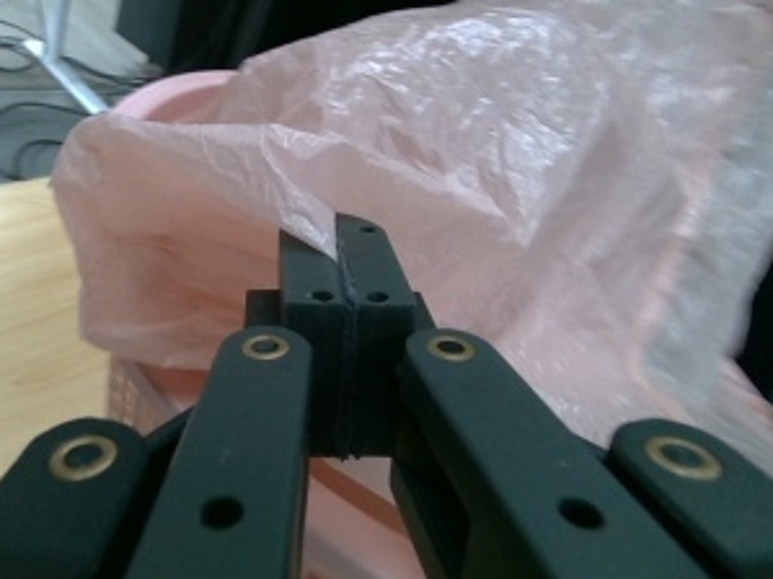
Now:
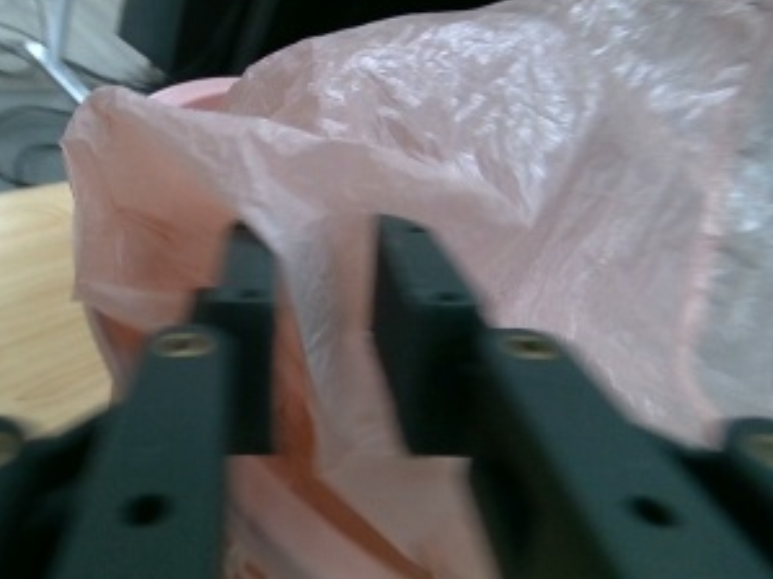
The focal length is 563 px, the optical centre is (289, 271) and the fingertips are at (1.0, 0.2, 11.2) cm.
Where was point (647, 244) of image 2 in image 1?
[622, 246]
